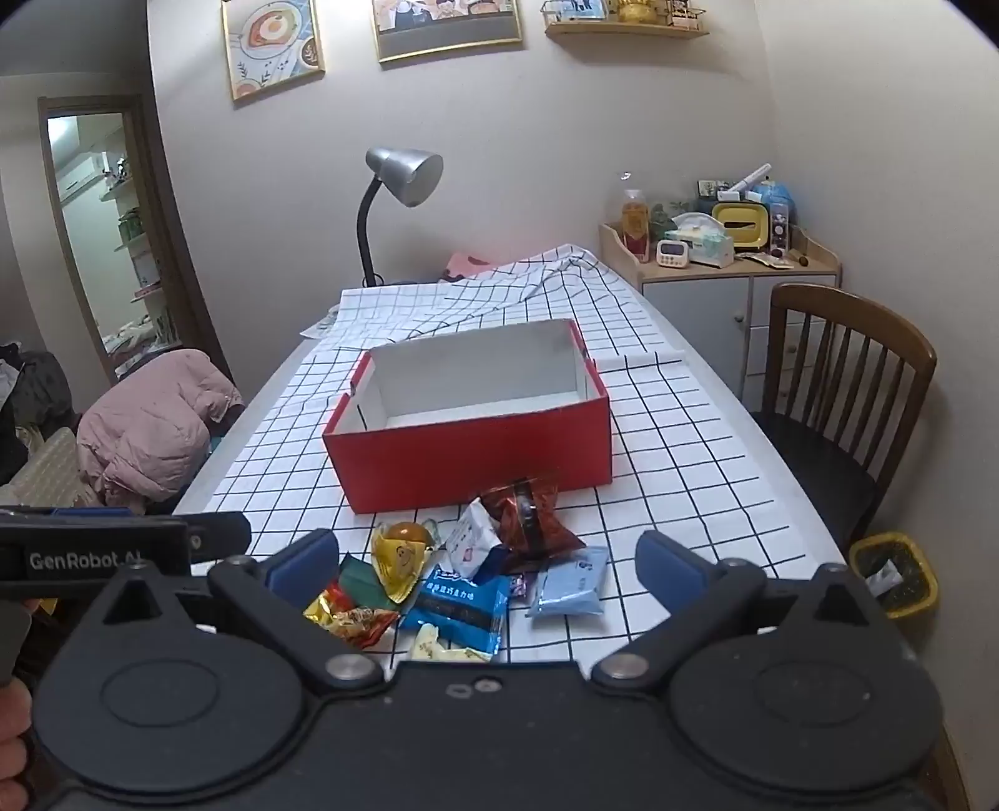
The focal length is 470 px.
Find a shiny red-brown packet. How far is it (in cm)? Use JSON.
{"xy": [532, 533], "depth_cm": 37.3}
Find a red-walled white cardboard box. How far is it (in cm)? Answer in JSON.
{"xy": [449, 443], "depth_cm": 43.3}
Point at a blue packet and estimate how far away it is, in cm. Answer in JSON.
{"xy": [466, 612], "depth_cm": 33.5}
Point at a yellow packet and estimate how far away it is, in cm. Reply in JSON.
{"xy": [397, 561], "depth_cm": 37.4}
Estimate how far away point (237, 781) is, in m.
0.033
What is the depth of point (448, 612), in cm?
33.9
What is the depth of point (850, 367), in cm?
82.7
